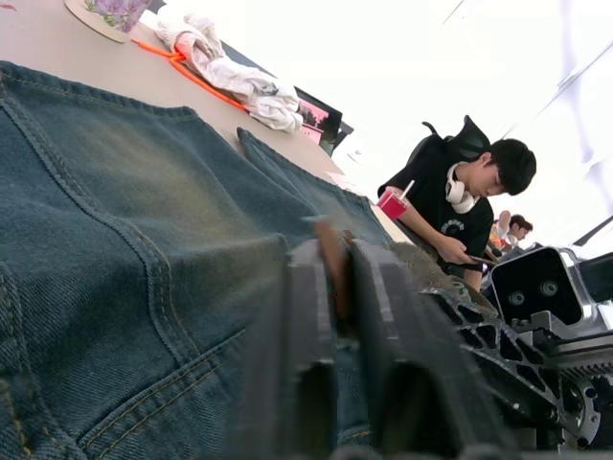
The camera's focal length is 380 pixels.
(1) Is the surface at x=214, y=313 or is the surface at x=165, y=399 the farther one from the camera?
Solution: the surface at x=214, y=313
(2) Work out how far the surface at x=165, y=399 is from the surface at x=118, y=231. Measure in mm.
Solution: 92 mm
(3) Work out how far the surface at x=141, y=61 is from the camera's viewpoint. Measure in mm.
Solution: 438 mm
(4) camera to the surface at x=238, y=96 distance pls
Measure in mm.
Solution: 586 mm
